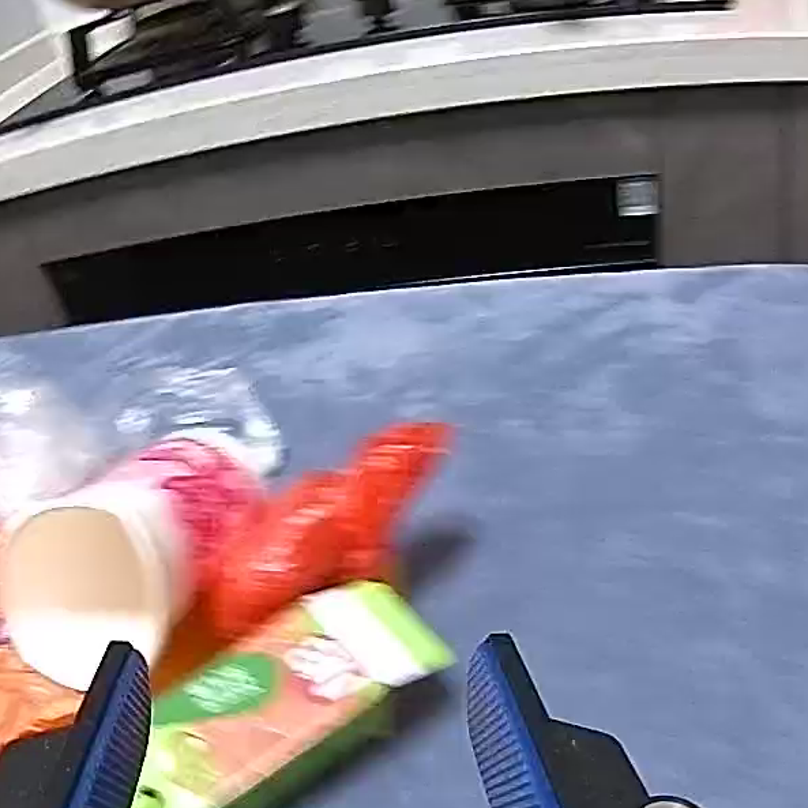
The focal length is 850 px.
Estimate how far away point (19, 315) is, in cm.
86.1
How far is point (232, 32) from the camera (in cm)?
85.4
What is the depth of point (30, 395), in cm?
29.9
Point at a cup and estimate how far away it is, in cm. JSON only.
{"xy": [101, 563], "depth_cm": 23.8}
